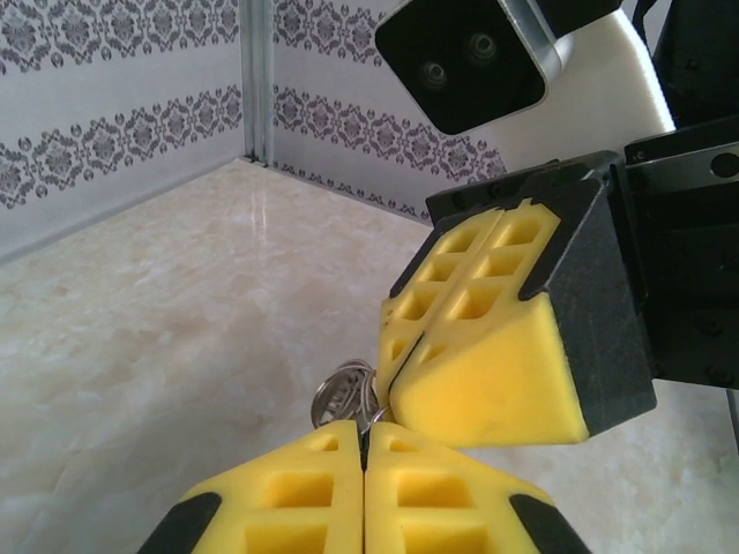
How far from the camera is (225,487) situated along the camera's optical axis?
0.216 ft

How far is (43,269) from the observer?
474mm

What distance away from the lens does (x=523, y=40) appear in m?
0.115

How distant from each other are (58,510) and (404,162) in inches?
23.51

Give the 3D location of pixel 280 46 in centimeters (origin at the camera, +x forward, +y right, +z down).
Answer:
(71.5, -12.9, -37.1)

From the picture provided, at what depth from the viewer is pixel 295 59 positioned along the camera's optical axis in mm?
714

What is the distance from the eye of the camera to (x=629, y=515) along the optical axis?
327 mm

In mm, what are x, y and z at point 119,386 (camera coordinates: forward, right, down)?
(370, -199, 86)

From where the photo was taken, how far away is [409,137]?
2.255ft

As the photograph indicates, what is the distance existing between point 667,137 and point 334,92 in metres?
0.658

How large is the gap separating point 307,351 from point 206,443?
12.3 centimetres

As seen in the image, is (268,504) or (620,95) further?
(620,95)

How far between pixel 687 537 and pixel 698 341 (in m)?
0.296

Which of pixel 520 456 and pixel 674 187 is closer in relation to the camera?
pixel 674 187

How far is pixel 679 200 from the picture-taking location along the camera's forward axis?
0.118 meters

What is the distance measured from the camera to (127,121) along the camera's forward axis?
0.588 meters

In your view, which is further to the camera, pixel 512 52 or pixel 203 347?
pixel 203 347
